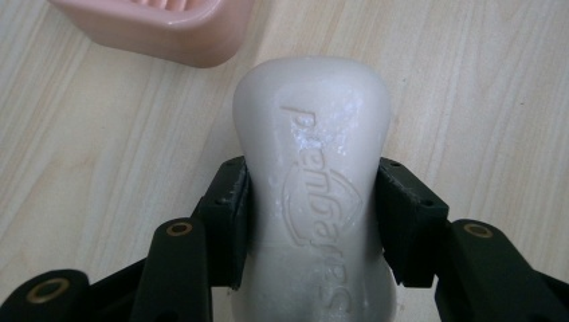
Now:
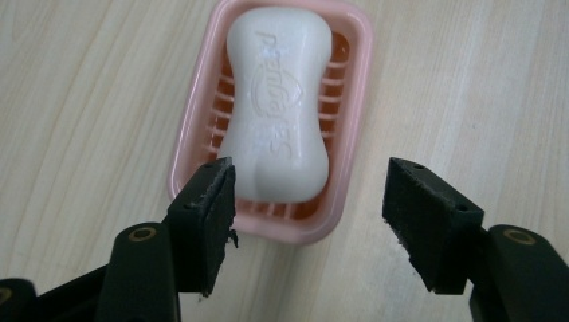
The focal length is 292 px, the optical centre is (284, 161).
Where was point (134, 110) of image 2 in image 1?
out of view
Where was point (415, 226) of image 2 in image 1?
on the gripper
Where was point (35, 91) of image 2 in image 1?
out of view
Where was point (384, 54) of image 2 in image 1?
out of view
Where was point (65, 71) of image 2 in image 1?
out of view
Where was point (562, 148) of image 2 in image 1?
out of view
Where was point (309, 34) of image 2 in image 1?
moved
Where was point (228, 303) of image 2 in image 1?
[114, 135]
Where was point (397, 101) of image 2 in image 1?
out of view
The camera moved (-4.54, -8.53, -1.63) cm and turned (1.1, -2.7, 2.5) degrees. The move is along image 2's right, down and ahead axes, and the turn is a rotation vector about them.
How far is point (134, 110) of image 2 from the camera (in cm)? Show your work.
In image 1: out of view, so can't triangulate
Estimated depth ≈ 17.8 cm
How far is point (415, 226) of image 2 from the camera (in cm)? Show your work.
In image 1: it moves with the camera, so can't triangulate
Estimated depth ≈ 8.3 cm
